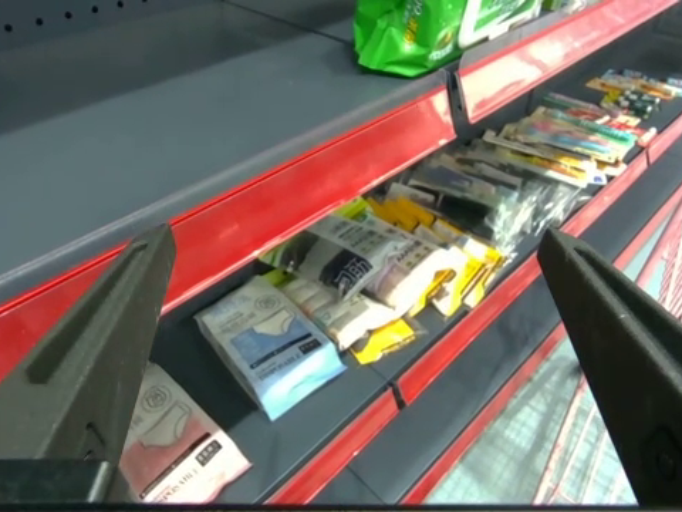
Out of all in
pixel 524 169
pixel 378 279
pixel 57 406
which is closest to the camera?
pixel 57 406

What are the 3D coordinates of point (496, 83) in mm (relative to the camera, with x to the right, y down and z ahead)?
(125, -139, 384)

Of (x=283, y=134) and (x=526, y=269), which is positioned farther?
(x=526, y=269)

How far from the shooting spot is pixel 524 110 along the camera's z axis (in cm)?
112.3

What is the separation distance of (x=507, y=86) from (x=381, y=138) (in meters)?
0.153

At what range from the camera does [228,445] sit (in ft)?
1.755

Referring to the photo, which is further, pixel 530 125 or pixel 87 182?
pixel 530 125

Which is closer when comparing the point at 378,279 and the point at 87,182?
the point at 87,182

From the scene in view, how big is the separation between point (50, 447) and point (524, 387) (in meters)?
1.275

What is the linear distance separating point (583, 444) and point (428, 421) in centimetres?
39.7

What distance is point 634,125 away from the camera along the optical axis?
3.740ft

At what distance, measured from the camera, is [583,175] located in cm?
96.4

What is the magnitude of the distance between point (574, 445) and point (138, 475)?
0.941 metres

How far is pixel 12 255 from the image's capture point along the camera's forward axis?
20.8cm

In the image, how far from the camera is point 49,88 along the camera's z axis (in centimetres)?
34.2

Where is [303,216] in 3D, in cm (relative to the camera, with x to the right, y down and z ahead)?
(-2.4, -2.3, 28.3)

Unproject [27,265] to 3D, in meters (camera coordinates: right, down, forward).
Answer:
(-0.140, 0.004, 0.202)

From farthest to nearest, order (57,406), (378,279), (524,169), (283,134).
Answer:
1. (524,169)
2. (378,279)
3. (283,134)
4. (57,406)

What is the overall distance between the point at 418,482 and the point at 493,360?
0.348 metres

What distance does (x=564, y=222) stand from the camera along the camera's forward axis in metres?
0.884

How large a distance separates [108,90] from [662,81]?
1.478 metres

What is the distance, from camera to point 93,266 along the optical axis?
21.4 cm

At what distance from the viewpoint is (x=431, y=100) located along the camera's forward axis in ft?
1.119
